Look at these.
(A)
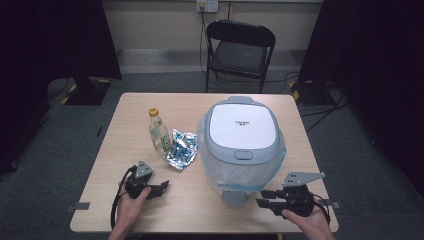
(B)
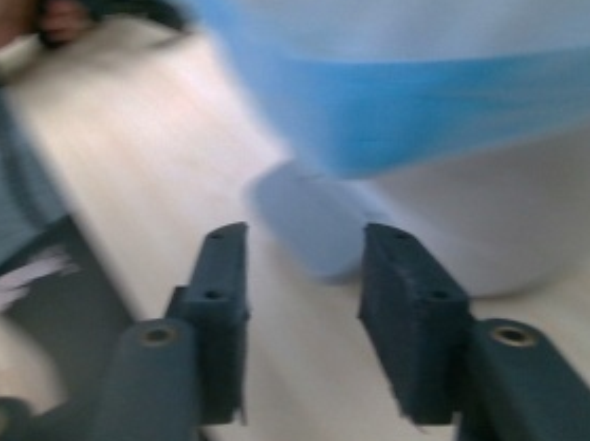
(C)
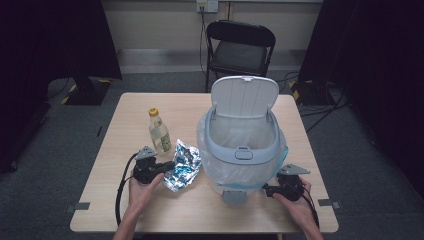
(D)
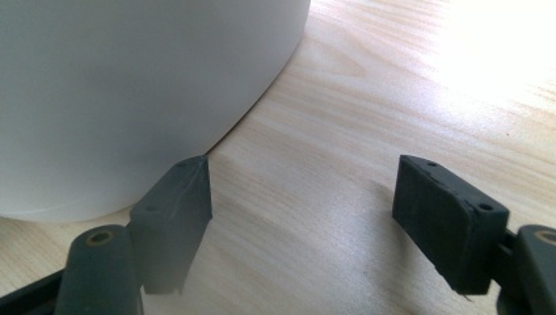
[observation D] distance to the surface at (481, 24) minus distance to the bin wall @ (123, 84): 8 cm
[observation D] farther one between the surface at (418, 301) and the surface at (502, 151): The surface at (502, 151)
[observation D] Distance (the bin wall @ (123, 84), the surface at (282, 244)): 7 cm
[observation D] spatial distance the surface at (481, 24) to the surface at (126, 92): 19 cm
